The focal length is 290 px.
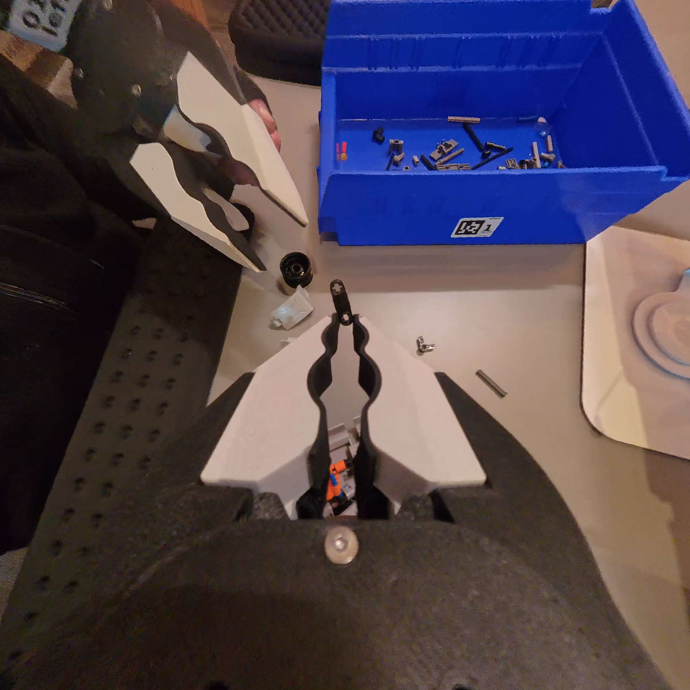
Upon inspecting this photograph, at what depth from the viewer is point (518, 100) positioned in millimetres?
346

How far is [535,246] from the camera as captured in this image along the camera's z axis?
31.1 cm

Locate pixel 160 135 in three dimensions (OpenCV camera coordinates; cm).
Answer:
(-11.6, -13.2, 18.3)

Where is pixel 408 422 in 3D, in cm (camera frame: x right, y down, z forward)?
(1.7, 2.1, 7.7)

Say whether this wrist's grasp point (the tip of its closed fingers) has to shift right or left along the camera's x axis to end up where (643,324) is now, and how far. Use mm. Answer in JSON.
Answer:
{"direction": "right", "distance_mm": 283}

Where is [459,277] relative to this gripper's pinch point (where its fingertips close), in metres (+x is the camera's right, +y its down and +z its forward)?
(0.119, -0.055, 0.149)

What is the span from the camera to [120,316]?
267mm

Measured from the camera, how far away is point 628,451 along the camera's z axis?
0.819ft

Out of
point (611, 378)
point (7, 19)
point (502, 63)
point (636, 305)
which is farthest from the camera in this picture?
point (502, 63)

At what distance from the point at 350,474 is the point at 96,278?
28.4cm

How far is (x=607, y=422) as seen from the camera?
25.3cm

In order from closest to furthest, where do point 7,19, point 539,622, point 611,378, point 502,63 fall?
point 539,622
point 7,19
point 611,378
point 502,63

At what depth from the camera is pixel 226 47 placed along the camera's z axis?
1.487ft

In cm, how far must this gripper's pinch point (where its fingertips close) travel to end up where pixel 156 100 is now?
16.9

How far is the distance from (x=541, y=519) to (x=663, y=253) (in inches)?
15.94

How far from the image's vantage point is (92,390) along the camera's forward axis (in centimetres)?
24.8

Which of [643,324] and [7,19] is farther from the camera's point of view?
[643,324]

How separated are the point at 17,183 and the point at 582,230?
0.490 m

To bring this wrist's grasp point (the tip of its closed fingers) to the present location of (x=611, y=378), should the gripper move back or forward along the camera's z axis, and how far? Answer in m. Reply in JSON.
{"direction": "forward", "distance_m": 0.113}

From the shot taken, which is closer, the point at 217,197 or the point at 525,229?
the point at 217,197

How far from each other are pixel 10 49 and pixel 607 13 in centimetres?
240.7

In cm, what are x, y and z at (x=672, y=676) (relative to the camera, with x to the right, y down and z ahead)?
(23.2, 23.5, 20.5)

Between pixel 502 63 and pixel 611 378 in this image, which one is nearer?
pixel 611 378

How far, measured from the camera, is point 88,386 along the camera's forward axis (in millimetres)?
254

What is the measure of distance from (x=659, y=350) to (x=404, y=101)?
378mm

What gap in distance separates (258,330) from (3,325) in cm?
17.0

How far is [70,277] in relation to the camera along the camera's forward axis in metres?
0.240
